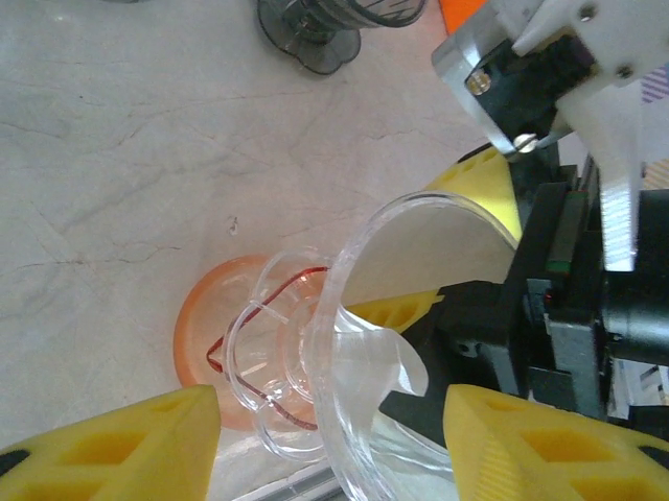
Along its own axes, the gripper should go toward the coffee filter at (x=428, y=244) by 0.035 meters right and 0.011 meters up.
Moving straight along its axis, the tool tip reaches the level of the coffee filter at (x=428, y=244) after 0.064 meters.
